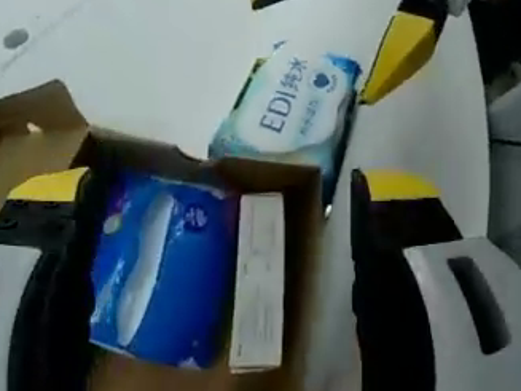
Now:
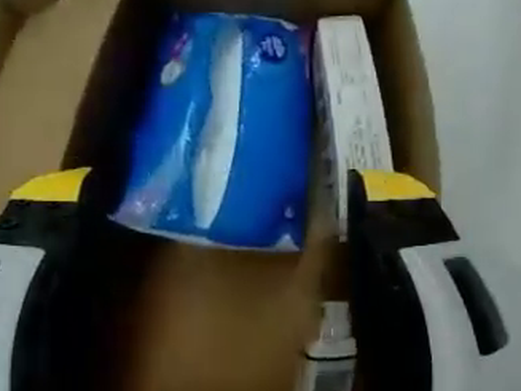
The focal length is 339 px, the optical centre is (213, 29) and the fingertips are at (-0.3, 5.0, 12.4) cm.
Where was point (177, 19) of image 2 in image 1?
[122, 177]
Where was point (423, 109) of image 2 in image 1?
[316, 288]
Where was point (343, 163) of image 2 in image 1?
[239, 320]
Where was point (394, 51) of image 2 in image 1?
[306, 231]
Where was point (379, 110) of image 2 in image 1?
[280, 283]
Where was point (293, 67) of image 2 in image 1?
[212, 236]
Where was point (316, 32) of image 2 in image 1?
[239, 205]
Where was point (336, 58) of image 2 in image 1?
[250, 234]
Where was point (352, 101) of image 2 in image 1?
[256, 273]
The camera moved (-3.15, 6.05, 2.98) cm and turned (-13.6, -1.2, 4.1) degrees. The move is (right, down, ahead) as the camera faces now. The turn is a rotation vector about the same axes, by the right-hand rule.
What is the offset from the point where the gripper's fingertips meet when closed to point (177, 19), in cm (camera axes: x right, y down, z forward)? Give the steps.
Same point in image 1: (122, 177)
Lens distortion: too large to triangulate
Estimated depth ≈ 20.5 cm
Right of the camera = (x − centre x) × depth ÷ focal length = (177 − 213) × 20.5 ÷ 339 = -2.2 cm
Down from the camera = (y − centre y) × depth ÷ focal length = (19 − 29) × 20.5 ÷ 339 = -0.6 cm
Offset = (right, down, depth) − fingertips = (-2.2, -0.6, 20.5) − (-0.3, 5.0, 12.4) = (-1.9, -5.6, 8.1) cm
Between the fingers? no
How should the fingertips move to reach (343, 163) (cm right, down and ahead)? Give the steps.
Same point in image 1: (239, 320)
Lens distortion: noticeable, but triangulation still works here
Without the rotation = (239, 320) rotated by (13.6, 1.2, -4.1) degrees = (257, 200)
Shift in x = 257 − 343 = -86 px
Pixels from centre = 257 − 213 = 44 px
Depth = (focal length × move right − pixels from centre × move ahead) ÷ shift = (339 × (-3.15) − 44 × 2.98) ÷ (-86) = (-1067.85 − 131.12) ÷ (-86) = -1198.97 ÷ (-86) = 13.9 cm
Right of the camera ≈ 6.0 cm
Down from the camera ≈ 6.2 cm
Offset = (right, down, depth) − fingertips = (6.0, 6.2, 13.9) − (-0.3, 5.0, 12.4) = (6.3, 1.2, 1.5) cm
Between the fingers? no
